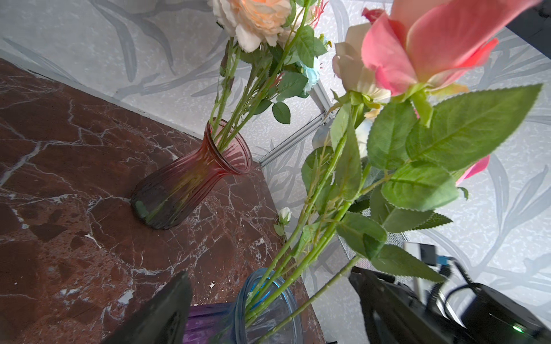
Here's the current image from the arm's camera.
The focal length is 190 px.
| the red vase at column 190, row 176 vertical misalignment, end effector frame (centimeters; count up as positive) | -6.0 |
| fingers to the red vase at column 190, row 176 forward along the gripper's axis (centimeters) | 21.4 |
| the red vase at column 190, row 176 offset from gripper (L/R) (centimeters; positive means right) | -13.6 |
